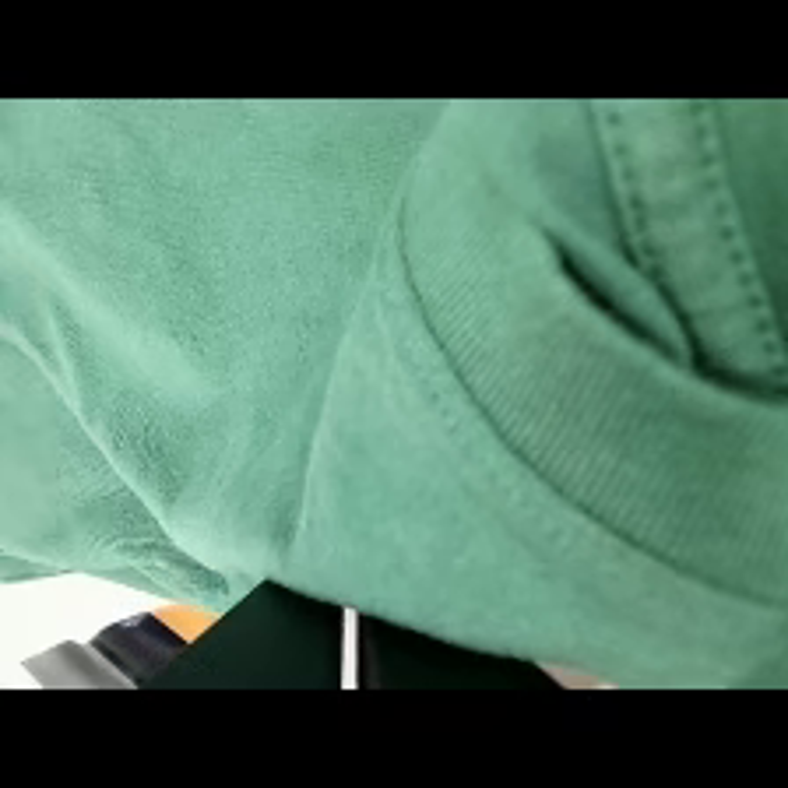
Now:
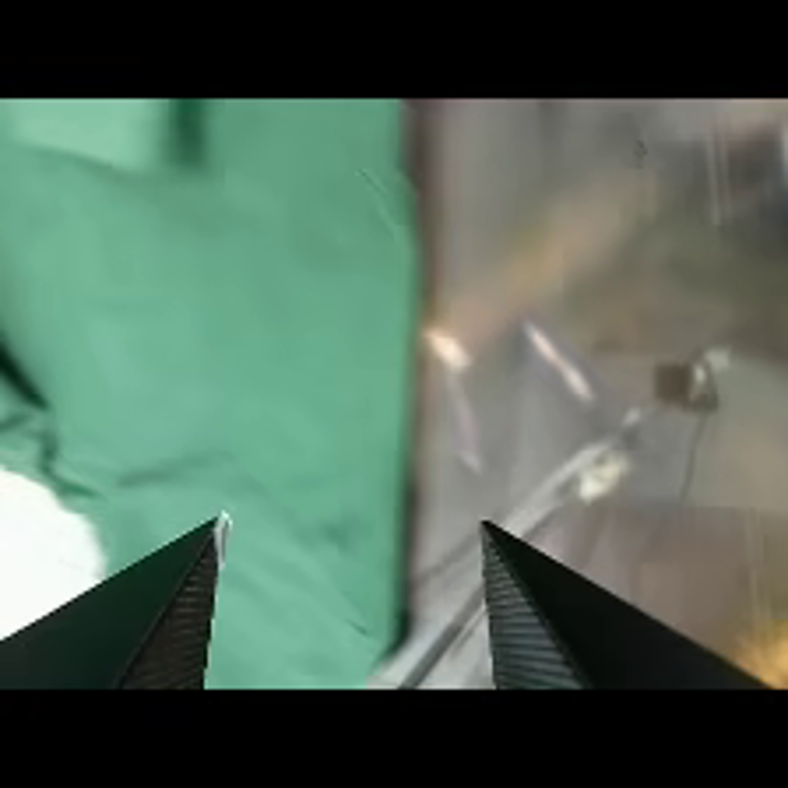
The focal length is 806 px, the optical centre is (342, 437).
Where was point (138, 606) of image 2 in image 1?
on the gripper
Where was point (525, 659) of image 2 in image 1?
on the gripper
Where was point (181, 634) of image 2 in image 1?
on the gripper
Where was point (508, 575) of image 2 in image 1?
on the gripper
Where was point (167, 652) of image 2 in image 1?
on the gripper
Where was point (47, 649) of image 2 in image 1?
on the gripper
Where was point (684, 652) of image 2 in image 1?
on the gripper
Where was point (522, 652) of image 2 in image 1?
on the gripper
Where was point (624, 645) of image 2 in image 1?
on the gripper
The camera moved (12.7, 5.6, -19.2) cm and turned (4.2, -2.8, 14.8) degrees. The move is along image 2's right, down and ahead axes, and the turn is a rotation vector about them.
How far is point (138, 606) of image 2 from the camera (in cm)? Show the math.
In image 1: it moves with the camera, so can't triangulate
Depth by eye ≈ 14.6 cm
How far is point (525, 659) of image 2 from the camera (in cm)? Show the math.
In image 1: it moves with the camera, so can't triangulate
Depth by eye ≈ 16.3 cm
